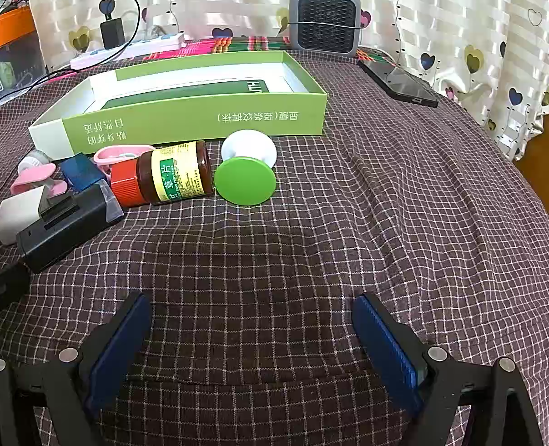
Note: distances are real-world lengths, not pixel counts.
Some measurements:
The direct distance between pixel column 409, row 144 and pixel column 287, row 179 works out to 11.9 cm.
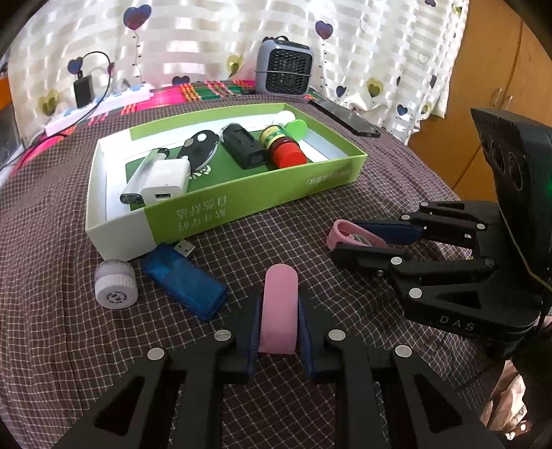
The direct distance between pixel column 171, row 402 and pixel column 290, row 350 works out to 6.0 cm.
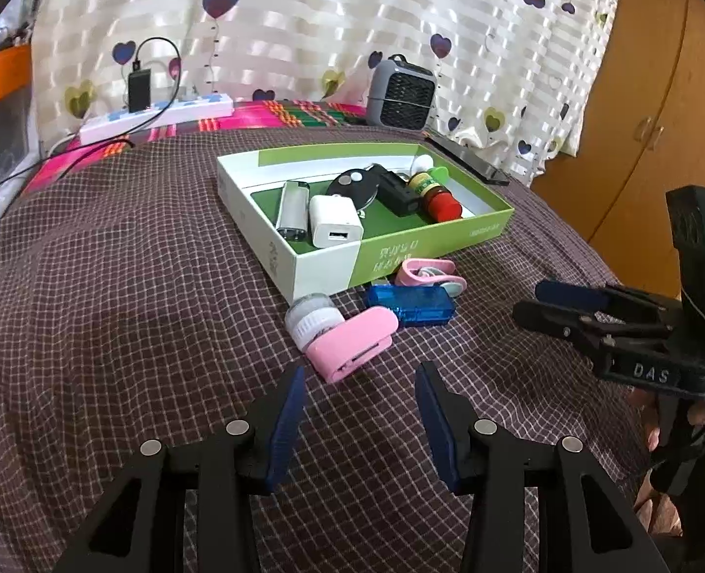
The direct distance between pixel column 275, row 121 and pixel column 448, row 212 works out to 31.1 cm.
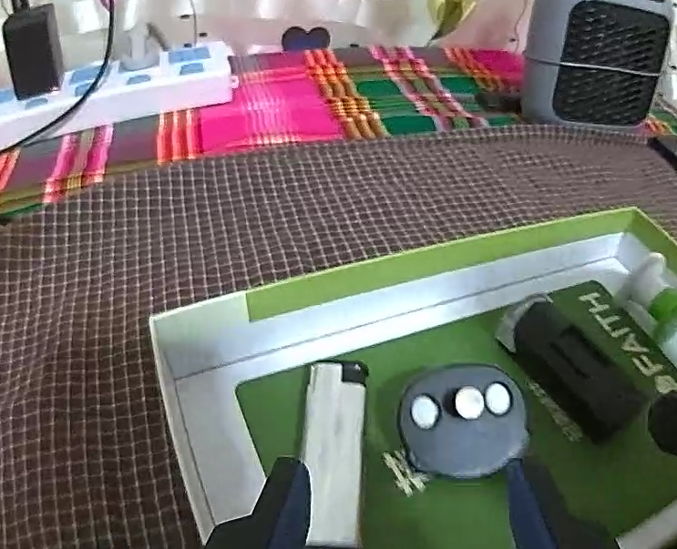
The direct distance between pixel column 421, row 535 and pixel column 139, row 414 works out to 11.4 cm.
